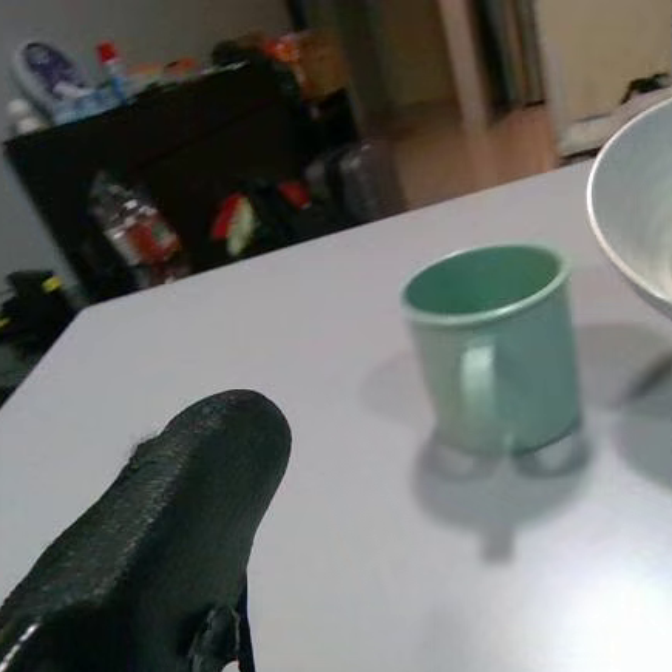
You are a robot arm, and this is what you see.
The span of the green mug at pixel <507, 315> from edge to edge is 74 mm.
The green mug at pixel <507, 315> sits 260 mm from the camera.
